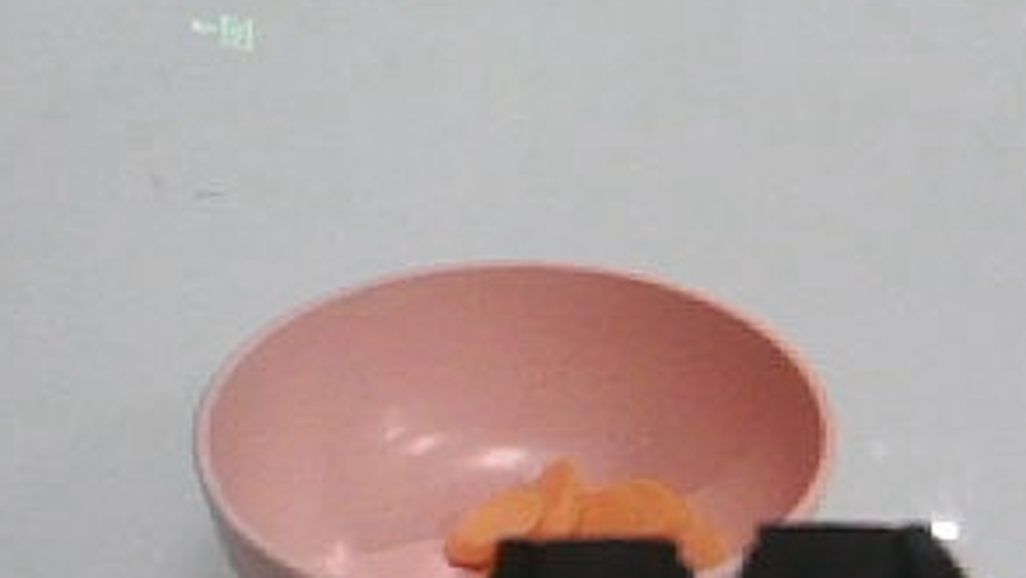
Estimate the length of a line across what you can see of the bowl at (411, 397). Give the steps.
Real size ~ 13.9 cm
Edge pixels: (227, 545), (818, 382)
Apparent size = sqrt((818 - 227)**2 + (545 - 382)**2) = 613 px
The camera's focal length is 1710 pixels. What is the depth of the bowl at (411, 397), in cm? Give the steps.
Distance from the camera = focal length * real size / apparent size = 1710 * 13.9 / 613 = 38.8 cm
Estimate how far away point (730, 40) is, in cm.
75.5
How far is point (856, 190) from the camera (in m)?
0.619
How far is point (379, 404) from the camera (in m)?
0.426
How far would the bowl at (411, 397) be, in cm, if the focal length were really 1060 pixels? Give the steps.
Distance from the camera = focal length * real size / apparent size = 1060 * 13.9 / 613 = 24.0 cm
